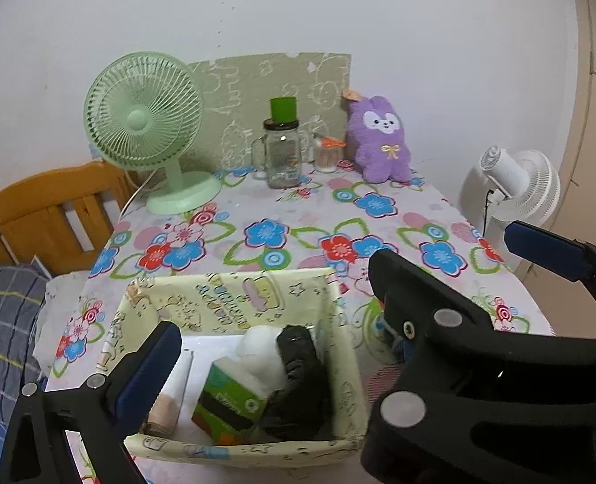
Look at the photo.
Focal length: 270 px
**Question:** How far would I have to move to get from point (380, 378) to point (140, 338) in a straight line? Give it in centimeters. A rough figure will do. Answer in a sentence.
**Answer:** The distance from point (380, 378) to point (140, 338) is 24 cm.

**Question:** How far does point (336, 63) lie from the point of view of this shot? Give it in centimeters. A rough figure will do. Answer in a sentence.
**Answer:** From the look of it, point (336, 63) is 54 cm from the camera.

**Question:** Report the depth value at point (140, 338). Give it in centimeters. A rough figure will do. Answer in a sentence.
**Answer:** The distance from the camera to point (140, 338) is 21 cm.

